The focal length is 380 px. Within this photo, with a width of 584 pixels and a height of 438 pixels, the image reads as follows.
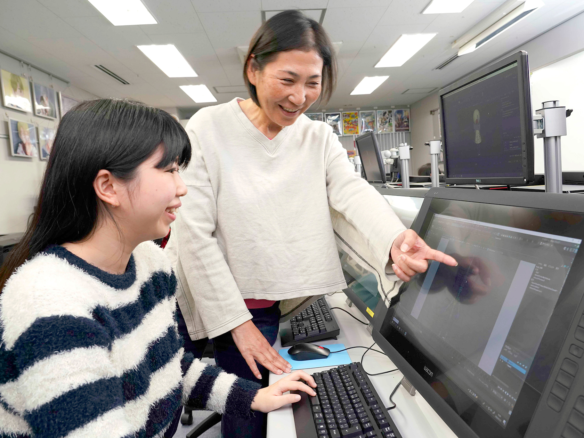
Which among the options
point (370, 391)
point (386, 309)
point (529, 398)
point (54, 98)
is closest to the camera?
point (529, 398)

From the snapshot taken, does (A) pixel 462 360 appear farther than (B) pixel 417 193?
No

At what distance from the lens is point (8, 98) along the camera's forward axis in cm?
439

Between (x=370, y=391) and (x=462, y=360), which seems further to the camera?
(x=370, y=391)

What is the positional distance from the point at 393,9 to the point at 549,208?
13.3 ft

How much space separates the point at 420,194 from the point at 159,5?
11.5 feet

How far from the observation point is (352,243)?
99 centimetres

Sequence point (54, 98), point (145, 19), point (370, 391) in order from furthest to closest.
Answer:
point (54, 98) → point (145, 19) → point (370, 391)

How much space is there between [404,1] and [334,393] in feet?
12.9

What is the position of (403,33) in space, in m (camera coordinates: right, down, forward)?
(1.33, -2.20, 4.46)

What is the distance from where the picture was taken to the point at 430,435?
0.63m

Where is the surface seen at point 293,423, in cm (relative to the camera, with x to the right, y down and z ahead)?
(0, 38, 70)

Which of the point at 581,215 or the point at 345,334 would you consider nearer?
the point at 581,215

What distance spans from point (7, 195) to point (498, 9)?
596cm

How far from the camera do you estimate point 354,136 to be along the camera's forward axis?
9031mm

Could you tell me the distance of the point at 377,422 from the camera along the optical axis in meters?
0.63

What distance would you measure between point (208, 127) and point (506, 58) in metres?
0.74

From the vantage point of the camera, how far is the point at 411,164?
9281 millimetres

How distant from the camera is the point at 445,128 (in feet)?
3.90

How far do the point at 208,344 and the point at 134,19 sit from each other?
11.5 ft

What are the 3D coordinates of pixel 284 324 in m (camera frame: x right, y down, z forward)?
(-0.03, 0.36, 1.27)

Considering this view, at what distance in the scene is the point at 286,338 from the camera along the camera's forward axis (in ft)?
3.63

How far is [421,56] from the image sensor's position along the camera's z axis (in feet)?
17.7
